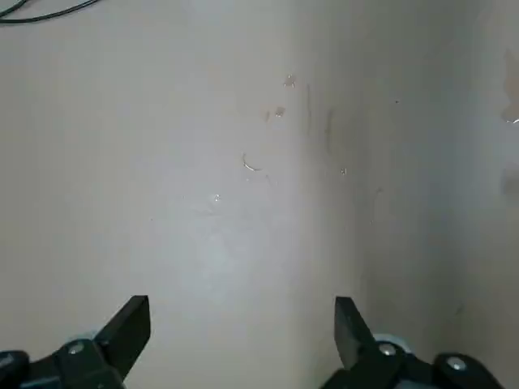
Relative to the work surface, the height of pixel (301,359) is 0 mm.
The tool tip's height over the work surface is 405 mm.
